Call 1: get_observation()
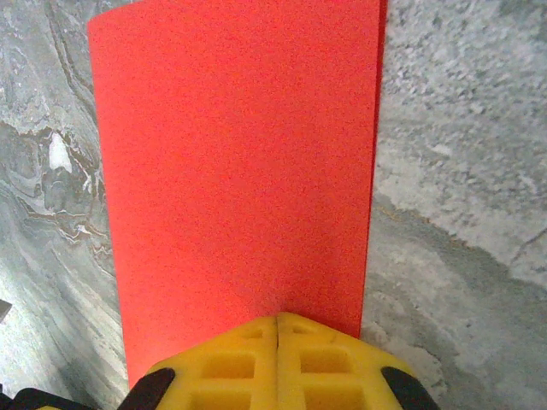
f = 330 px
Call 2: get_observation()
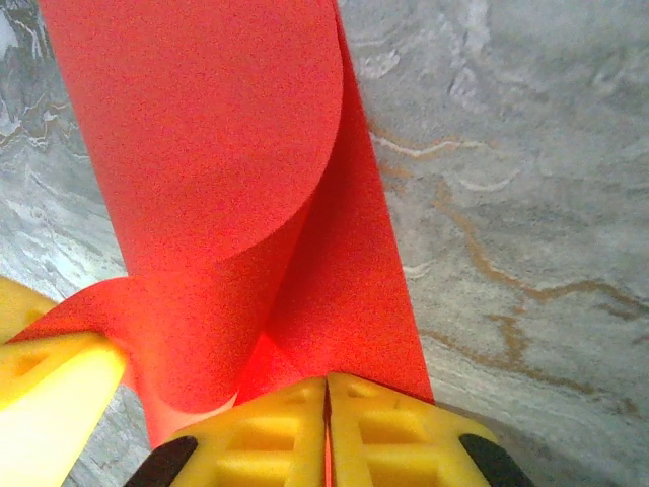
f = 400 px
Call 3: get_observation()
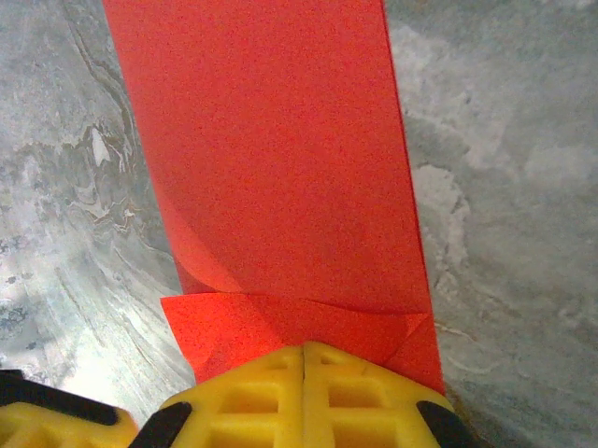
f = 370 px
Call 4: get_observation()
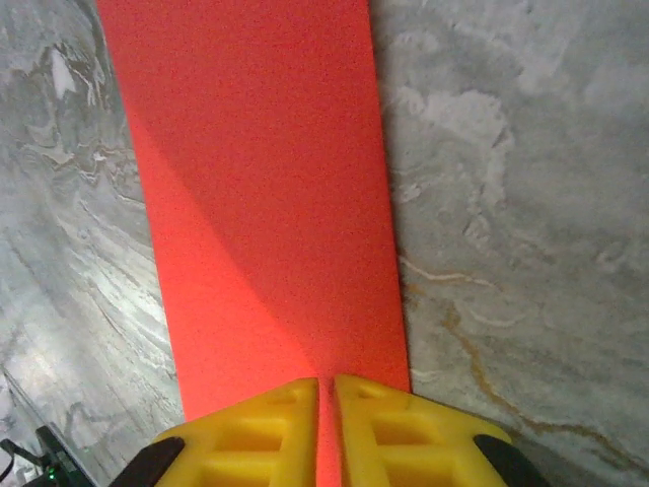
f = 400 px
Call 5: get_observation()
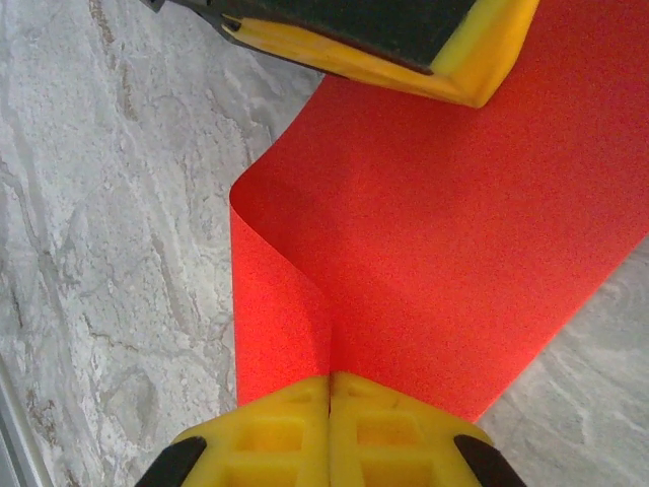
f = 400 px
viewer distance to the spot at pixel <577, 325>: 0.09 m
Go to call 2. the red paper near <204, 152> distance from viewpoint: 0.10 m
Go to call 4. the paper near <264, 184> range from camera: 0.09 m
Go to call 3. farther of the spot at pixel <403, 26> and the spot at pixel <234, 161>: the spot at pixel <234, 161>
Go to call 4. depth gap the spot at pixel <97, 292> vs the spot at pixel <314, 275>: 0.11 m
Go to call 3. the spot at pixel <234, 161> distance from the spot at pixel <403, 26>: 0.05 m
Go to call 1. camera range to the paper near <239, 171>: 0.09 m
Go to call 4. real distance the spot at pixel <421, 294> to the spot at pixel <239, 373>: 0.07 m
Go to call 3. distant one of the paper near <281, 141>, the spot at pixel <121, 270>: the spot at pixel <121, 270>
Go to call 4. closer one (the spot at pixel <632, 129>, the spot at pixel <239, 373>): the spot at pixel <632, 129>
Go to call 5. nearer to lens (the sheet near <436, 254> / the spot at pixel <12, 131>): the sheet near <436, 254>
